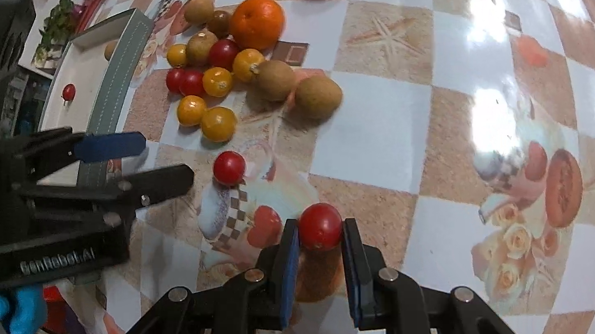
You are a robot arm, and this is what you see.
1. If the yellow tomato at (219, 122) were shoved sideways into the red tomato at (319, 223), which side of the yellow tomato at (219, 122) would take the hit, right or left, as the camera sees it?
right
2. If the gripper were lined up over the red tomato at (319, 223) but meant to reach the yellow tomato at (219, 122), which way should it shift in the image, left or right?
left
